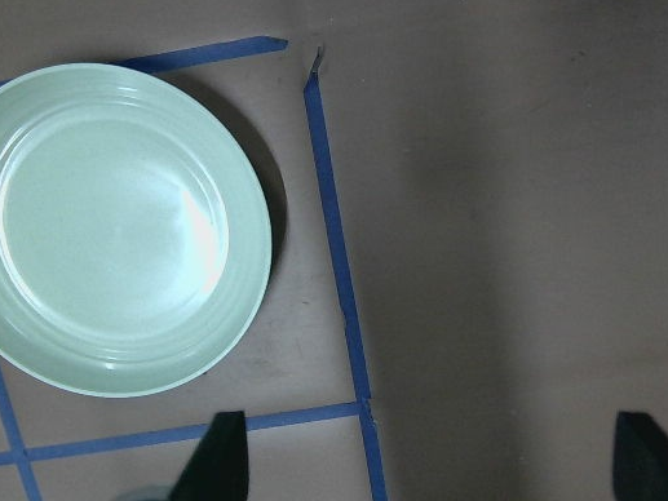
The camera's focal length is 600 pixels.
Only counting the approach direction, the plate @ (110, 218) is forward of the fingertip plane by 21 centimetres.
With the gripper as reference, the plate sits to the left.
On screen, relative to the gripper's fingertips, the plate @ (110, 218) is higher.
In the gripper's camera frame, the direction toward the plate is up.
